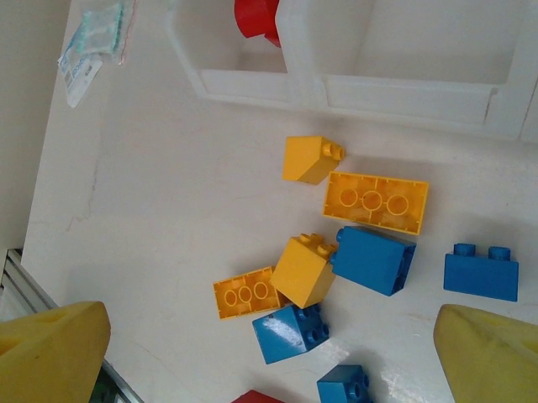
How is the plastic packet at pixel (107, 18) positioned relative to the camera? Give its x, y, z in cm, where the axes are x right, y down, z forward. (-22.6, -25.9, 46.2)
